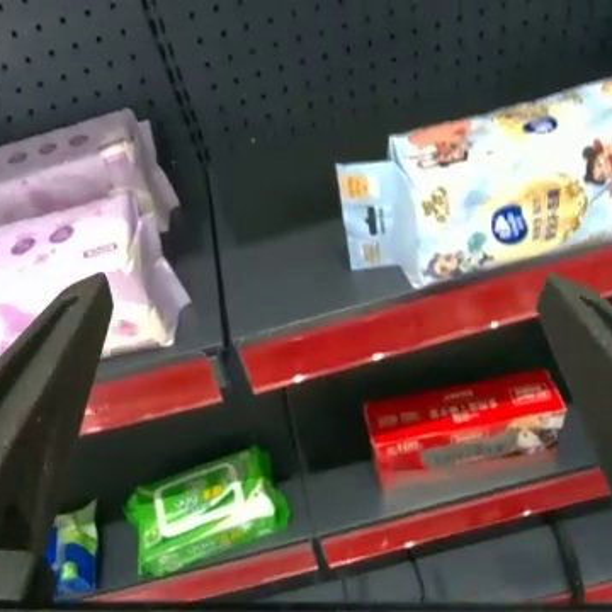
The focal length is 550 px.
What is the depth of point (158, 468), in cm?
90.5
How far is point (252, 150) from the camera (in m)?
0.669
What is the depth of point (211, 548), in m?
0.758
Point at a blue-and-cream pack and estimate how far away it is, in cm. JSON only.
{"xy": [546, 175], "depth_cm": 38.5}
